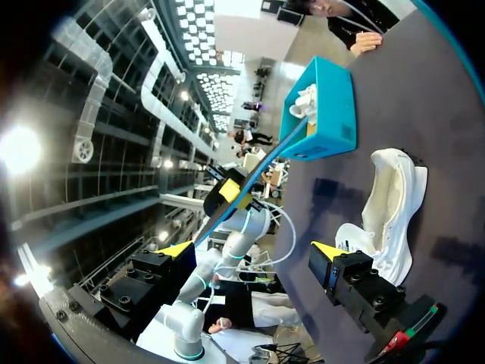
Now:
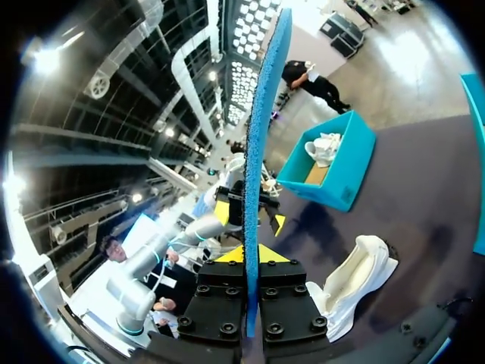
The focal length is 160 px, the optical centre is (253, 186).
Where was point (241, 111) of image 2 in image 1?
[226, 117]
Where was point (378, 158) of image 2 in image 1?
[359, 87]
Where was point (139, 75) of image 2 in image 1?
[116, 124]
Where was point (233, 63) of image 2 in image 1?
[198, 76]
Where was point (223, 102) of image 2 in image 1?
[205, 116]
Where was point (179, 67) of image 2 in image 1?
[151, 101]
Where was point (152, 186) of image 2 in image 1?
[173, 220]
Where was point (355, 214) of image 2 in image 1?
[362, 147]
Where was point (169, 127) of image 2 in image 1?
[165, 159]
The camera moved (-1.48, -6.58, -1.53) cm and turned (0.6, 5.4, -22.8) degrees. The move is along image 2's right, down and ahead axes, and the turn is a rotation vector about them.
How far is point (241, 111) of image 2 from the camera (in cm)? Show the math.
Same point in image 1: (226, 117)
Lens distortion: too large to triangulate
Depth ≈ 716.9 cm
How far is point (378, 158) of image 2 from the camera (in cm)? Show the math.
Same point in image 1: (359, 87)
Lens distortion: too large to triangulate
Depth ≈ 39.2 cm
